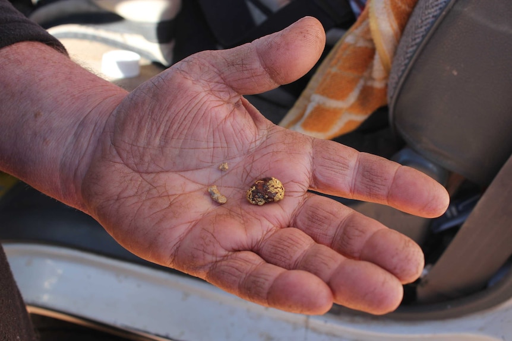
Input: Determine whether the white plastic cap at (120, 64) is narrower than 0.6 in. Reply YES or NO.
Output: NO
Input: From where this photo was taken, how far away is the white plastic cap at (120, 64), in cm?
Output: 54.9 cm
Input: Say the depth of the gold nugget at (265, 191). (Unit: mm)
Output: 369 mm
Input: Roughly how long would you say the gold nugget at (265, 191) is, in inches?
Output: 0.8 in
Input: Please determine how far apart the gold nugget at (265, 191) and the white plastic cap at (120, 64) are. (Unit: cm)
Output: 23.4 cm
